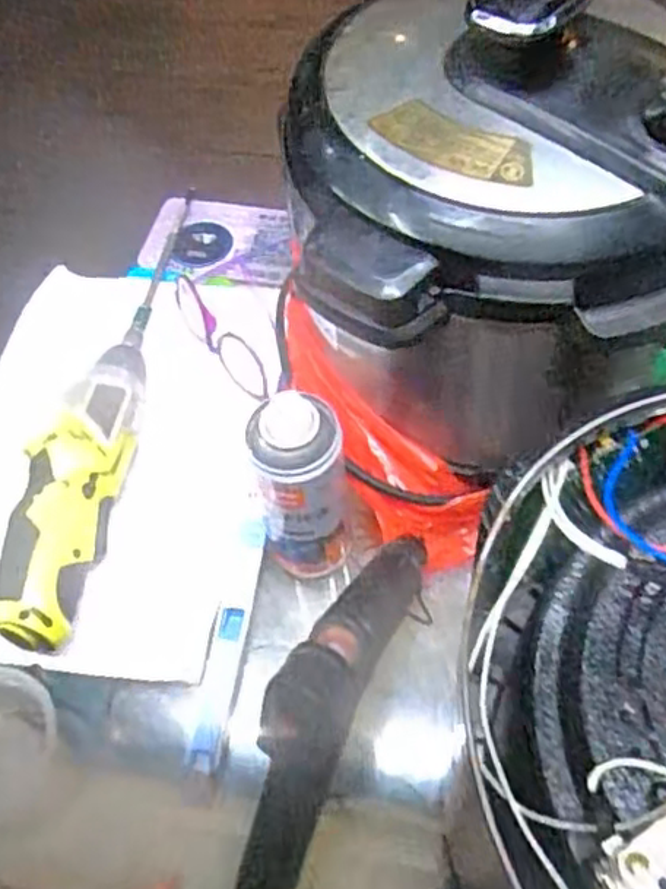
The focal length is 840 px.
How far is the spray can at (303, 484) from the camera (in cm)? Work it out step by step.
Opposite edges: (282, 390), (324, 576)
Physical size ~ 10.7 cm
Apparent size = sqrt((324 - 282)**2 + (576 - 390)**2) = 191 px
Distance = focal length * physical size / apparent size = 840 * 10.7 / 191 = 47.1 cm
